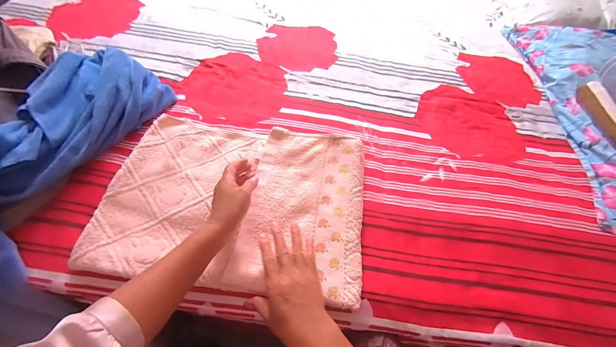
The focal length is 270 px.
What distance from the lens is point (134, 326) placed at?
0.30 metres

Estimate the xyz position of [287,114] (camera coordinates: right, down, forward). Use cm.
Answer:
(-5.1, -14.4, 66.1)

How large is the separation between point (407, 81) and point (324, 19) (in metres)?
0.38

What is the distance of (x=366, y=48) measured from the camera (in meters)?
0.83

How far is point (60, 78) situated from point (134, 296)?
49.4cm

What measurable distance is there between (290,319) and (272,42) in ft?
2.49

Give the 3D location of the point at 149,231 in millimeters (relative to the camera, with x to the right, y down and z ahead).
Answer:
(-277, 101, 472)

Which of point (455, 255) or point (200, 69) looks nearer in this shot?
point (455, 255)

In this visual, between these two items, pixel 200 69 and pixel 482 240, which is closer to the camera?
pixel 482 240

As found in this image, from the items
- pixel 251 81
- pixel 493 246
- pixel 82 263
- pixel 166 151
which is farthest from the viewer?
pixel 251 81

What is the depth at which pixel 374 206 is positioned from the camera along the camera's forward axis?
0.53 meters

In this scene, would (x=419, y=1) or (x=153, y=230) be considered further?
(x=419, y=1)

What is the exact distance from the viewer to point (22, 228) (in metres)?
0.47

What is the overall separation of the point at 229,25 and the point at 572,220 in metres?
1.02

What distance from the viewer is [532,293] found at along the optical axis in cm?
46.3

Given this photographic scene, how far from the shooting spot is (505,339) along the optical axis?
1.471ft

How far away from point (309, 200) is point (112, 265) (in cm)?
33.8

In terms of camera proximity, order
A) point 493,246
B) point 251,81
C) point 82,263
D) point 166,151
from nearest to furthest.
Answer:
point 82,263, point 493,246, point 166,151, point 251,81

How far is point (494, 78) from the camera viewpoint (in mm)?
814

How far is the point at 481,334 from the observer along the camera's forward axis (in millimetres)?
454

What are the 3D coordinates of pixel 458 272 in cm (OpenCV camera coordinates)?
(26.8, 17.6, 48.2)

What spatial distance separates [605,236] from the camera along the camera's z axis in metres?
0.53

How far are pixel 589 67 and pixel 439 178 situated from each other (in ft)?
2.01
